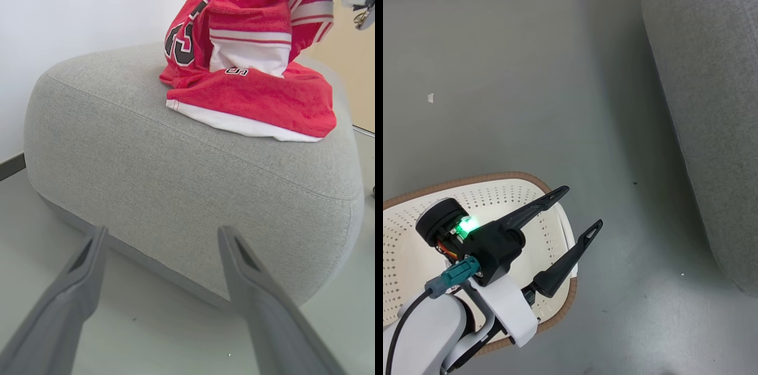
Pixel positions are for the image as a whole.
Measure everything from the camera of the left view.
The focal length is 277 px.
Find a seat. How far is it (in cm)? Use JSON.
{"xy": [174, 180], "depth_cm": 36.2}
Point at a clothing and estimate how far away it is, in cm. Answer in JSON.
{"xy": [260, 90], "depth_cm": 33.0}
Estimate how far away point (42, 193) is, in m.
0.502
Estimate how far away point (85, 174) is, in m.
0.423
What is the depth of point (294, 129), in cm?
34.4
